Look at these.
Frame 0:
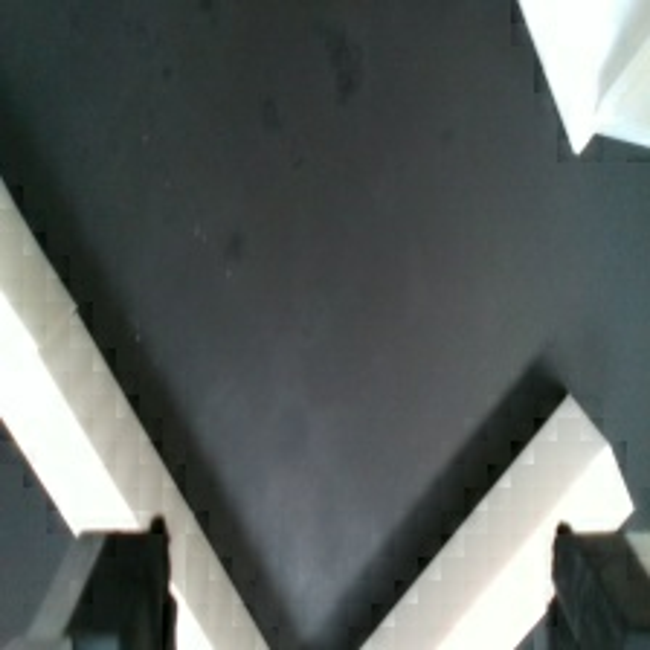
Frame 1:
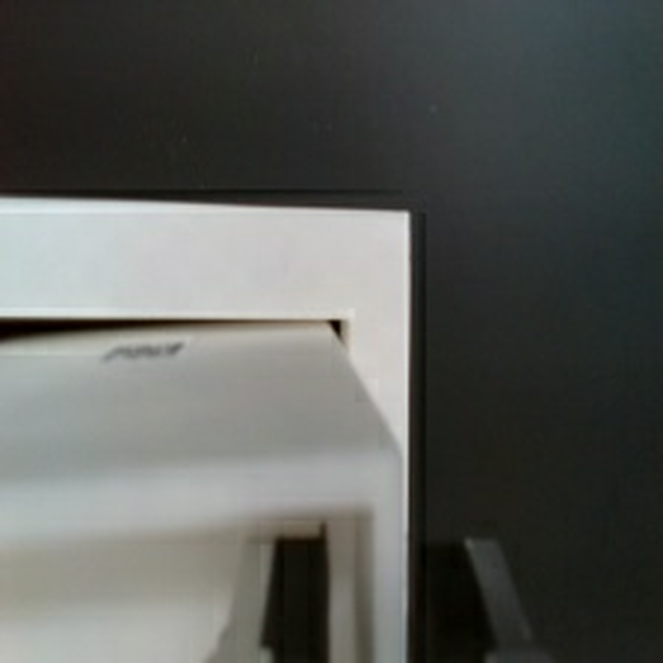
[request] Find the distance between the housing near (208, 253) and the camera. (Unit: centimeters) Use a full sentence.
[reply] The estimated depth of the housing near (208, 253) from the camera is 14.5 centimetres.
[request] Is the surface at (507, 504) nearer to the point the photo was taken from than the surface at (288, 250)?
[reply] Nope
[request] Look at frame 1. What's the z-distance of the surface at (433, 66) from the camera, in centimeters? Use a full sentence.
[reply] The distance from the camera to the surface at (433, 66) comes out to 18.2 centimetres.
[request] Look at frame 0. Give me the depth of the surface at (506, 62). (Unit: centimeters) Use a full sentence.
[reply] The image puts the surface at (506, 62) at a depth of 18.2 centimetres.
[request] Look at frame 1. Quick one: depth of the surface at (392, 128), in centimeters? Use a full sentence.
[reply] Looking through the camera, the surface at (392, 128) is about 18.1 centimetres away.
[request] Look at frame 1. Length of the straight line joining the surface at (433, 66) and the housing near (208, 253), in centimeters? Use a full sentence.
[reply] The 3D distance between the surface at (433, 66) and the housing near (208, 253) comes to 9.6 centimetres.
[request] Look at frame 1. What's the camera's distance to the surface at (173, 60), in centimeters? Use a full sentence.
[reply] The z-distance from the camera to the surface at (173, 60) is 17.1 centimetres.
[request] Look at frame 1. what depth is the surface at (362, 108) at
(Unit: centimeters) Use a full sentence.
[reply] The surface at (362, 108) has a depth from the camera of 17.9 centimetres.
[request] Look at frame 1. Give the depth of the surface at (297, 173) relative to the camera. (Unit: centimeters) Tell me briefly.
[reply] The depth of the surface at (297, 173) is 17.8 centimetres.
